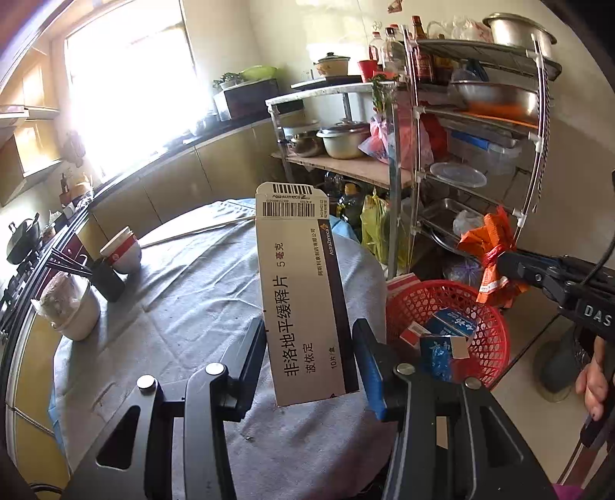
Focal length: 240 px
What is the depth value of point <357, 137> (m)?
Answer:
0.780 m
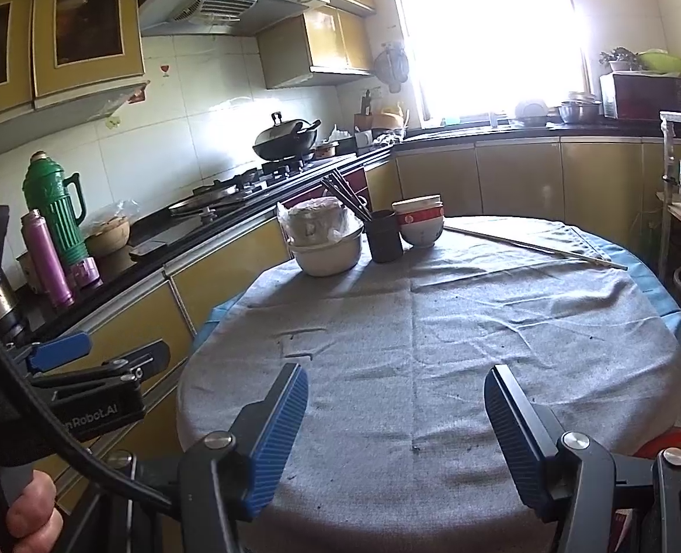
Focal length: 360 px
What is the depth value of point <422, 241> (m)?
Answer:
0.803 m
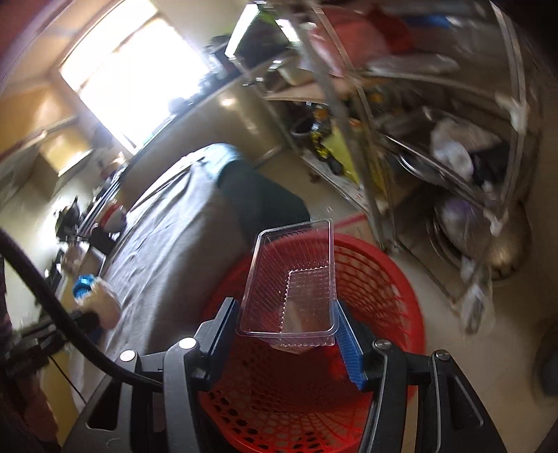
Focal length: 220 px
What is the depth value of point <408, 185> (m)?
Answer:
0.601 m
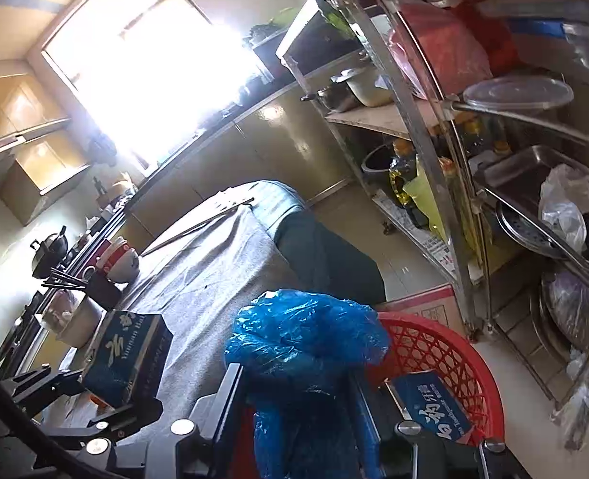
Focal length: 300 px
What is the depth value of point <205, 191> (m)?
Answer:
1.701 m
